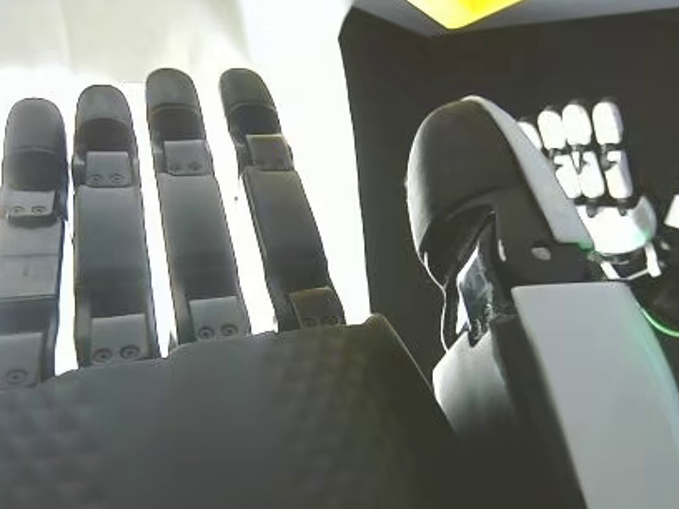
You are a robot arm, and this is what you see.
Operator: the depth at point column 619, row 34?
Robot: roughly 0.814 meters
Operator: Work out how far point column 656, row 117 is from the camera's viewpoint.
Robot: roughly 0.822 meters
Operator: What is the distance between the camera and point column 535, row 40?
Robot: roughly 0.849 meters
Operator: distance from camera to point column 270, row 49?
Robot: roughly 0.582 meters
